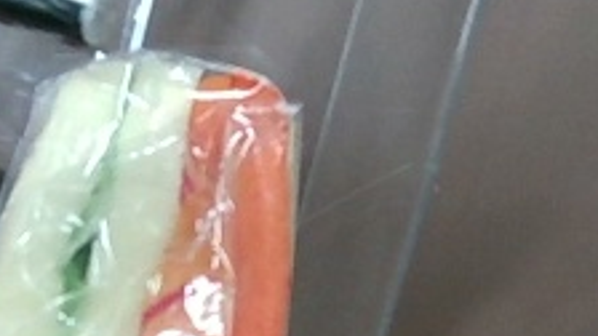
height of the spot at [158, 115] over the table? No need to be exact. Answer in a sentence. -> It's 0.24 m up.
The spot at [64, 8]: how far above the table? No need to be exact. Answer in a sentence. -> It's 0.14 m up.
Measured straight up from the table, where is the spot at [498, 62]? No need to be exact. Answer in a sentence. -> It's 0.00 m up.
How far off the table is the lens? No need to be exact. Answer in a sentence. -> It's 0.38 m up.
